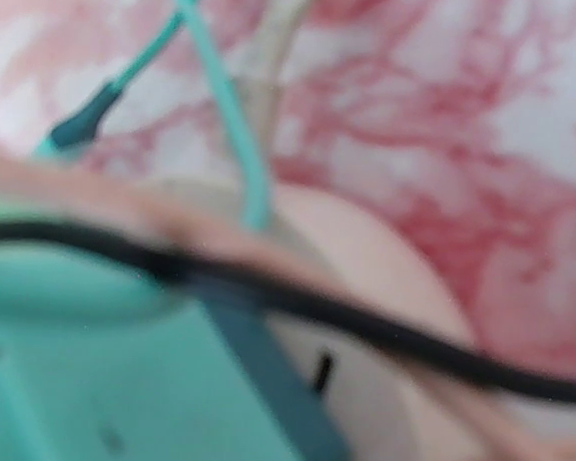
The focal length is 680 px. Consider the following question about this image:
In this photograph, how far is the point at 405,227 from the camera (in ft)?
0.38

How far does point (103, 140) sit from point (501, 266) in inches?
4.33

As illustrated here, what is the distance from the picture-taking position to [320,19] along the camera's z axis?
13.0 centimetres

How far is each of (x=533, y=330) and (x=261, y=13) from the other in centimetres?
8.7

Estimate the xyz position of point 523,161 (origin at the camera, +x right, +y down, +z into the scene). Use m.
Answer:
(0.038, -0.012, 0.104)

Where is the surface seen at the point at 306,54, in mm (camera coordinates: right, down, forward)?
(3, -36, 131)

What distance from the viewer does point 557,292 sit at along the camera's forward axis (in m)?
0.10

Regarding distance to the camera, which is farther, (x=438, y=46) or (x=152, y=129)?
(x=152, y=129)

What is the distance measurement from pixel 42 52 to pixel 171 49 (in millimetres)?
64

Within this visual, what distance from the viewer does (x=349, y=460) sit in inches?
3.24

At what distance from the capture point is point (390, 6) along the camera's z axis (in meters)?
0.12

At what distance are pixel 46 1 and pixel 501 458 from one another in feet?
0.64

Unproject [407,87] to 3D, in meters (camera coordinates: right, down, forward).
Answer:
(0.021, -0.026, 0.117)

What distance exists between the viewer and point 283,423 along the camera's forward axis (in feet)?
0.26

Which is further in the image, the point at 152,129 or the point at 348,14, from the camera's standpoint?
the point at 152,129

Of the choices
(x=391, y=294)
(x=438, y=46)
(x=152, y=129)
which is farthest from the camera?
(x=152, y=129)

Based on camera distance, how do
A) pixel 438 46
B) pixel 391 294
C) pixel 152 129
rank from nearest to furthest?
pixel 391 294
pixel 438 46
pixel 152 129

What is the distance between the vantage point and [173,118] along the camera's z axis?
0.15 m

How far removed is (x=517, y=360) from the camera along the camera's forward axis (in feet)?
0.34

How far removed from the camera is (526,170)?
103 mm

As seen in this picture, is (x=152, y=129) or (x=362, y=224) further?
(x=152, y=129)

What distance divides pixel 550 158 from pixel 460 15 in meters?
0.03
